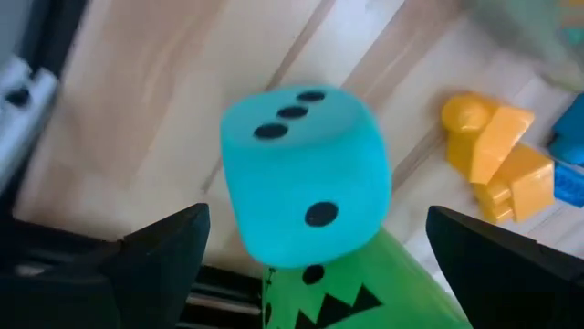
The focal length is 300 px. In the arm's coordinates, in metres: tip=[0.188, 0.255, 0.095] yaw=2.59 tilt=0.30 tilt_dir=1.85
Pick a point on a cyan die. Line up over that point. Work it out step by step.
Cyan die: pixel (306, 175)
Spot straight below the gripper: (303, 179)
Gap right in the picture ≈ 0.000 m
Gap up in the picture ≈ 0.001 m
Picture right, in the arm's axes = (cos(yaw), sin(yaw)) = (cos(2.59), sin(2.59)) = (-0.852, 0.524)
Picture up, in the arm's axes = (-sin(yaw), cos(yaw)) = (-0.524, -0.852)
Move = gap right * picture right + gap up * picture up = 0.000 * (-0.852, 0.524) + 0.001 * (-0.524, -0.852) = (-0.001, -0.001) m
Target = tip + move = (0.188, 0.255) + (-0.001, -0.001) = (0.187, 0.254) m
Distance to move = sqrt((-0.001)^2 + (-0.001)^2) = 0.001 m
Lined up before the move (within 0.02 m)? 0.001 < 0.02, so yes
